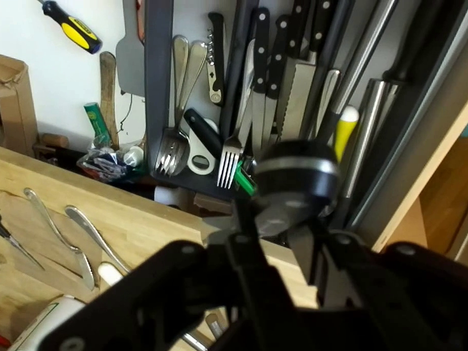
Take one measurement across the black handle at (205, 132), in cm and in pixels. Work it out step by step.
Physical size ≈ 8.4 cm
Edge pixels: (188, 109), (221, 153)
Size in the image = √((221 − 188)² + (153 − 109)²) = 55 px
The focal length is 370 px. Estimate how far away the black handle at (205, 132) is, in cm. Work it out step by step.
Depth = focal length × physical size / size in the image = 370 × 8.4 / 55 = 56.5 cm
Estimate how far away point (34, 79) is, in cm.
65.3
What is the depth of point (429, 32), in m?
0.398
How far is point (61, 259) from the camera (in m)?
0.602
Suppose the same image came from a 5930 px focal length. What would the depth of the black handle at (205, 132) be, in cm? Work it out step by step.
Depth = focal length × physical size / size in the image = 5930 × 8.4 / 55 = 905.7 cm
